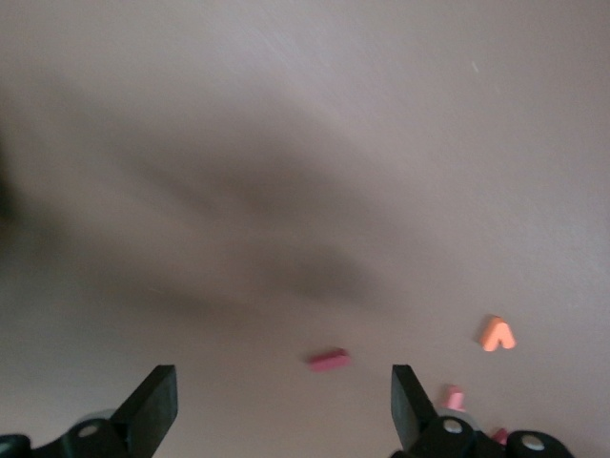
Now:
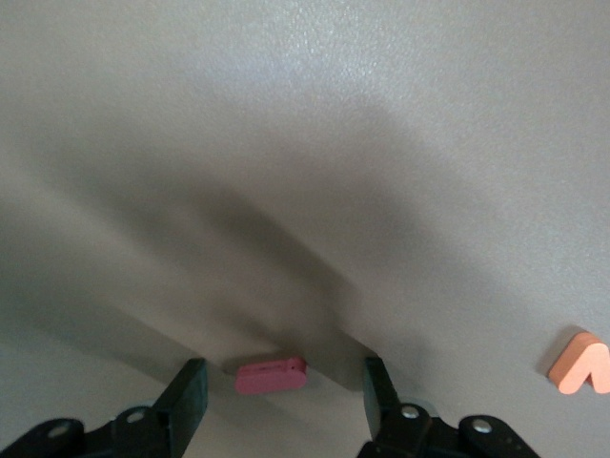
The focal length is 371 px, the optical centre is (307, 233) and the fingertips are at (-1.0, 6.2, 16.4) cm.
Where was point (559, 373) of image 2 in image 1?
[484, 340]
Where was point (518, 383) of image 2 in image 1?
[463, 348]
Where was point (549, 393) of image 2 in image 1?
[480, 352]
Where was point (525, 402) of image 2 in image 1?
[469, 358]
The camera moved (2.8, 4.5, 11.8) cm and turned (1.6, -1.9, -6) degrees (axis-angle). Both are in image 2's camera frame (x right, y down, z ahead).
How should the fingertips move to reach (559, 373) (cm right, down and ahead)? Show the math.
In image 1: (484, 340)
Lens distortion: small
Corrected for the turn = (484, 340) rotated by (-1.6, 1.9, 6) degrees = (488, 372)
Parallax in x = 488 - 559 = -71 px
Pixels from centre = 488 - 307 = 181 px
Depth = (focal length * move right - pixels from centre * move ahead) / parallax = (371 * 2.8 - 181 * 11.8) / (-71) = (1038.8 - 2135.8) / (-71) = -1097 / (-71) = 15.5 cm
Right of the camera ~ 10.7 cm
Down from the camera ~ 5.9 cm
Offset = (right, down, depth) - fingertips = (10.7, 5.9, 15.5) - (-1.0, 6.2, 16.4) = (11.7, -0.3, -0.9) cm
Between the fingers? no
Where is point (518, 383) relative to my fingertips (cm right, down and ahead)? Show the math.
In image 1: (463, 348)
Lens distortion: small
Corrected for the turn = (463, 348) rotated by (-1.6, 1.9, 6) degrees = (465, 378)
Parallax in x = 465 - 518 = -53 px
Pixels from centre = 465 - 307 = 158 px
Depth = (focal length * move right - pixels from centre * move ahead) / parallax = (371 * 2.8 - 158 * 11.8) / (-53) = (1038.8 - 1864.4) / (-53) = -825.6 / (-53) = 15.6 cm
Right of the camera = (x - centre x) * depth / focal length = (518 - 307) * 15.6 / 371 = 8.9 cm
Down from the camera = (y - centre y) * depth / focal length = (383 - 233) * 15.6 / 371 = 6.3 cm
Offset = (right, down, depth) - fingertips = (8.9, 6.3, 15.6) - (-1.0, 6.2, 16.4) = (9.9, 0.1, -0.8) cm
Between the fingers? no
